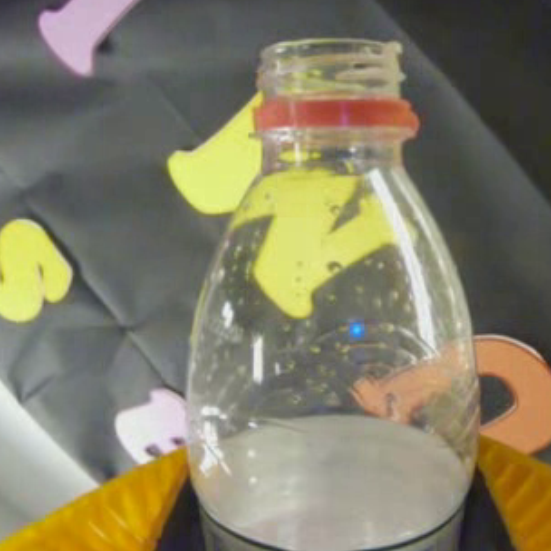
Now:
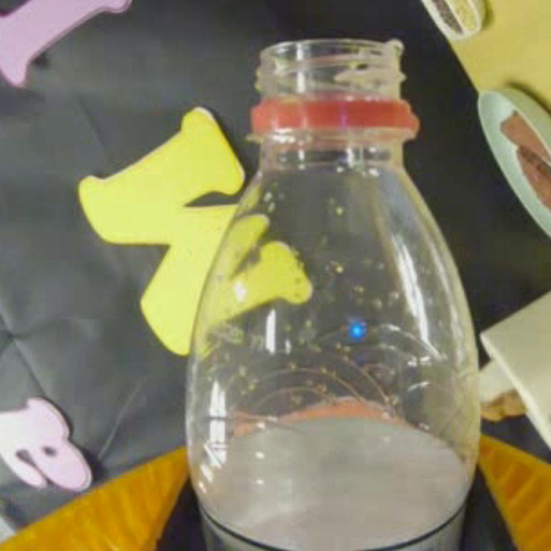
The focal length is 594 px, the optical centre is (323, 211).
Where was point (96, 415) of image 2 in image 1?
hidden
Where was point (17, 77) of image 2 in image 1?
[84, 67]
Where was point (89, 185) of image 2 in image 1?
[177, 161]
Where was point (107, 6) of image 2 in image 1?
out of view
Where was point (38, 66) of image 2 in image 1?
[103, 52]
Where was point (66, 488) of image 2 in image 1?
hidden
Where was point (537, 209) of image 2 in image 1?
out of view
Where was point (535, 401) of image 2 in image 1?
out of view
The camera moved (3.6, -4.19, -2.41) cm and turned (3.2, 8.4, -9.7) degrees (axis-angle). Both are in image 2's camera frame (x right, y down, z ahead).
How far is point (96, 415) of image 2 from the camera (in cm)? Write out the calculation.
In image 1: hidden, so can't triangulate
Estimated depth ~ 101.2 cm
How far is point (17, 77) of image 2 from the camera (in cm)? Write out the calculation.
In image 1: (84, 67)
Lens distortion: too large to triangulate
Estimated depth ~ 91.2 cm
